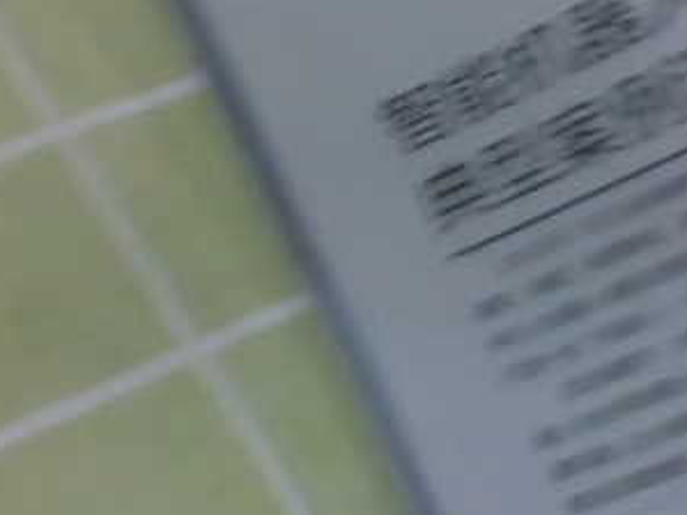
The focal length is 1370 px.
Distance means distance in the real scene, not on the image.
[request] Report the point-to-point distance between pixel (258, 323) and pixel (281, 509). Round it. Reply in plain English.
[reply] The actual distance between pixel (258, 323) and pixel (281, 509) is close to 3 cm.
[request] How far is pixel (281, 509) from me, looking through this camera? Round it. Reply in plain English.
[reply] The depth of pixel (281, 509) is 20 cm.
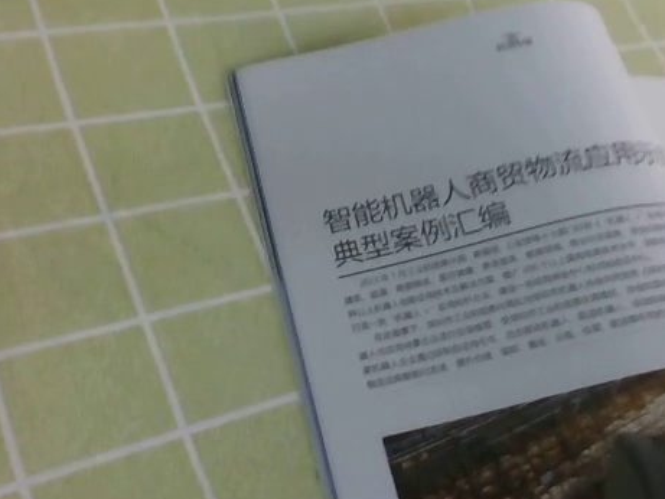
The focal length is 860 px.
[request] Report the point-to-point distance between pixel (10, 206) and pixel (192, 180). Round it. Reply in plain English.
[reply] The actual distance between pixel (10, 206) and pixel (192, 180) is close to 6 cm.
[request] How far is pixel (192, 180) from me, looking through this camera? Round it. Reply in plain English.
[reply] The depth of pixel (192, 180) is 32 cm.
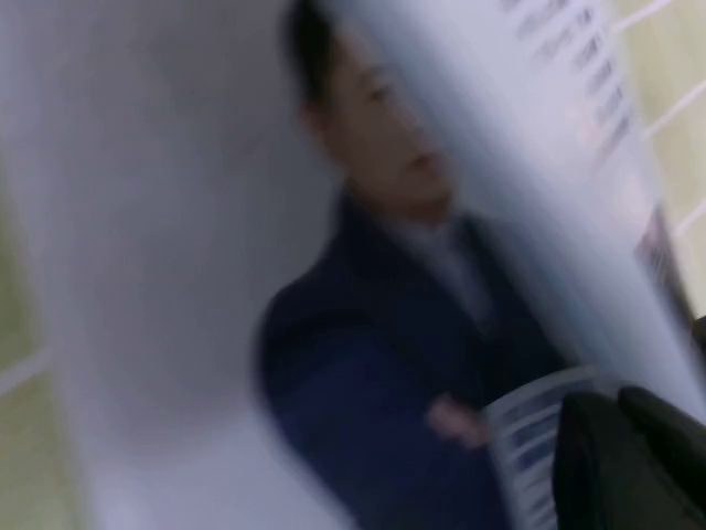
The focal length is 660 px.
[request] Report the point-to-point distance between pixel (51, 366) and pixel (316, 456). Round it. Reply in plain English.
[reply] The actual distance between pixel (51, 366) and pixel (316, 456) is close to 6 cm.
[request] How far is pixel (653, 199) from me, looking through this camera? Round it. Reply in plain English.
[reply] The depth of pixel (653, 199) is 26 cm.
